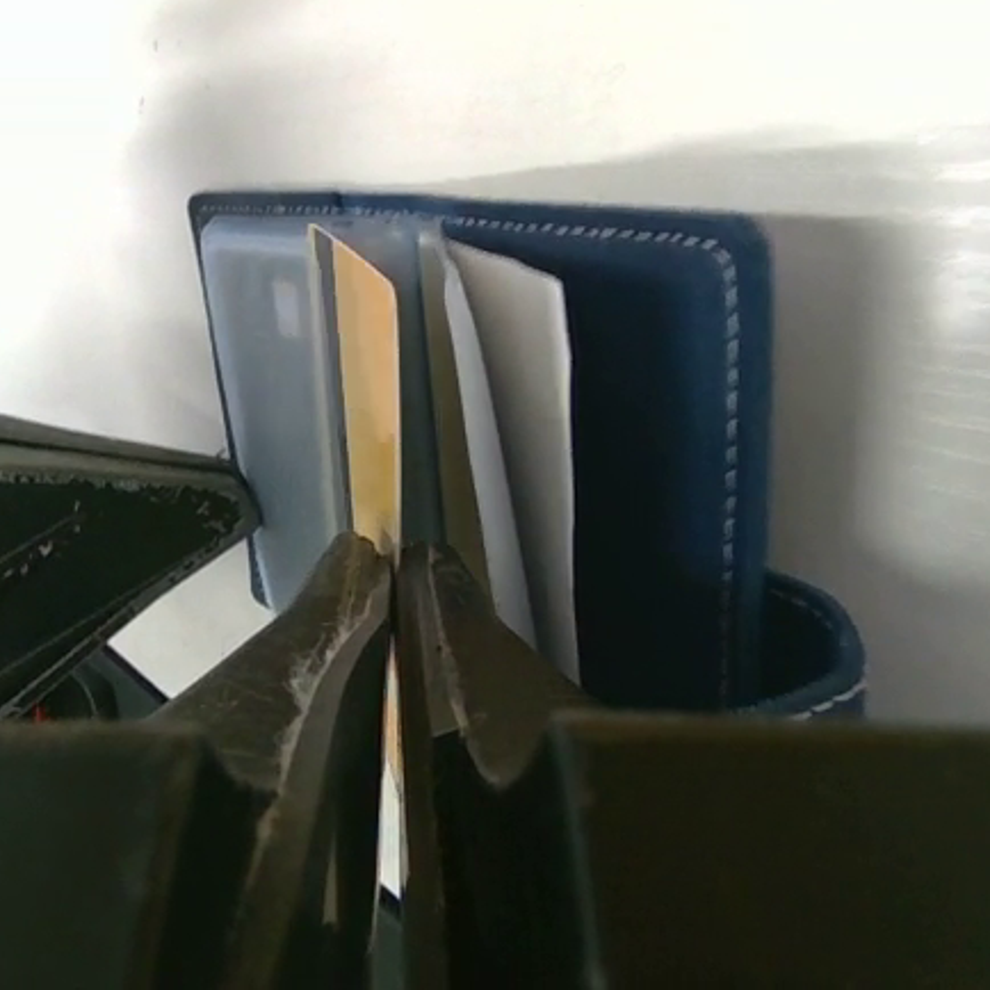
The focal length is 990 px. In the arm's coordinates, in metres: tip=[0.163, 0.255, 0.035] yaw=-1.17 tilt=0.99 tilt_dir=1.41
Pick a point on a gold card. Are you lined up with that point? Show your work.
Gold card: pixel (366, 375)
Spot straight below the gripper: (542, 501)
Gap right in the picture ≈ -0.013 m
Gap up in the picture ≈ 0.025 m
Picture right, in the arm's axes = (cos(yaw), sin(yaw)) = (cos(-1.17), sin(-1.17)) = (0.390, -0.921)
Picture up, in the arm's axes = (-sin(yaw), cos(yaw)) = (0.921, 0.390)
Move = gap right · picture right + gap up · picture up = -0.013 · (0.390, -0.921) + 0.025 · (0.921, 0.390) = (0.018, 0.022) m
Goal = tip + move = (0.163, 0.255) + (0.018, 0.022) = (0.181, 0.277) m
Length of the move = √(0.018² + 0.022²) = 0.028 m
Lined up (within 0.02 m)? 0.028 ≥ 0.02, so no
